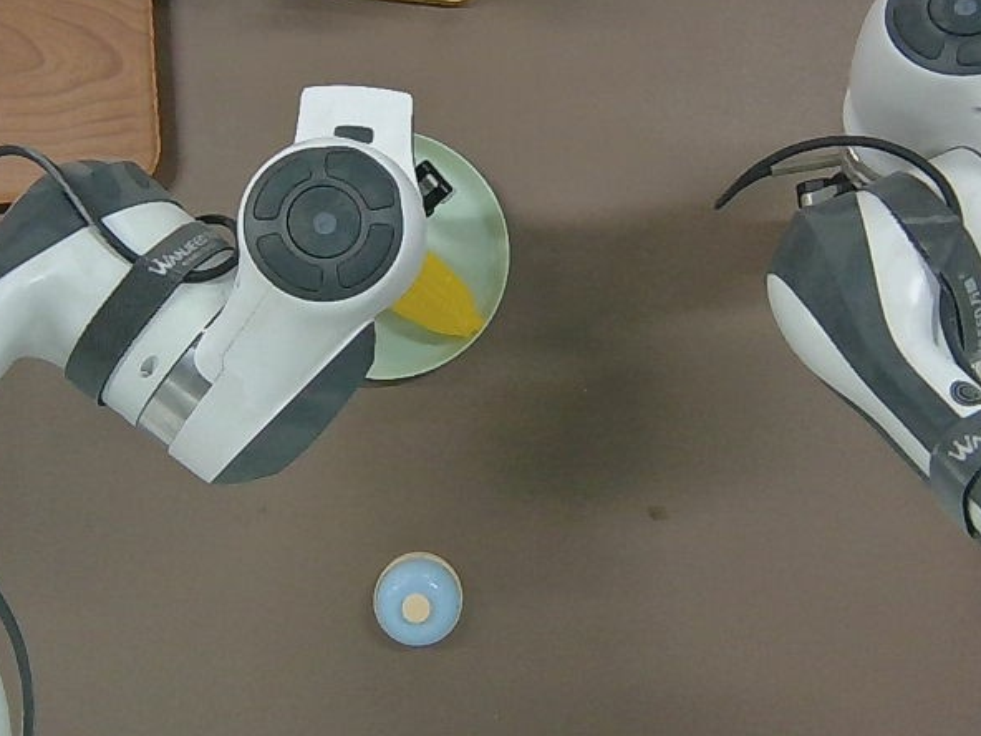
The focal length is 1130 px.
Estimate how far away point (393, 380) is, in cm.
84.3
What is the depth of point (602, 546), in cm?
83.8
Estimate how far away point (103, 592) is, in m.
0.830
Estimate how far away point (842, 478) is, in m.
0.840
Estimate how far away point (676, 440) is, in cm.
84.3
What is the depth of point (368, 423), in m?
0.843
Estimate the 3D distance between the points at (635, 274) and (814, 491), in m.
0.207
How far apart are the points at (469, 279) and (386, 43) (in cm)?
19.6
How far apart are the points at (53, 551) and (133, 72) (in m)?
0.360
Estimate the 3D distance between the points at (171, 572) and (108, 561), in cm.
4.7
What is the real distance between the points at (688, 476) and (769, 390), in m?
0.088
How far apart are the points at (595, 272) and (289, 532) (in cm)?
29.8
